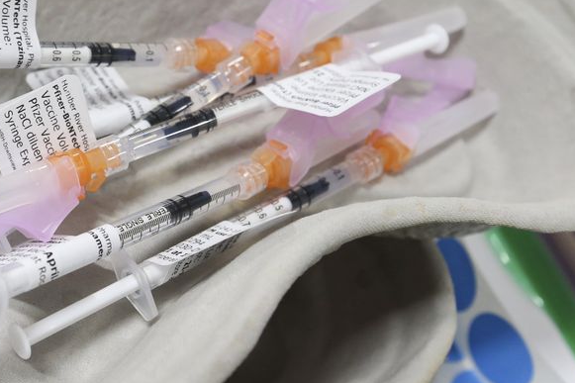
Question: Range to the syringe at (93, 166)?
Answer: 239 mm

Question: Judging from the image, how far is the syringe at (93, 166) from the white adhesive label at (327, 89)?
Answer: 63 mm

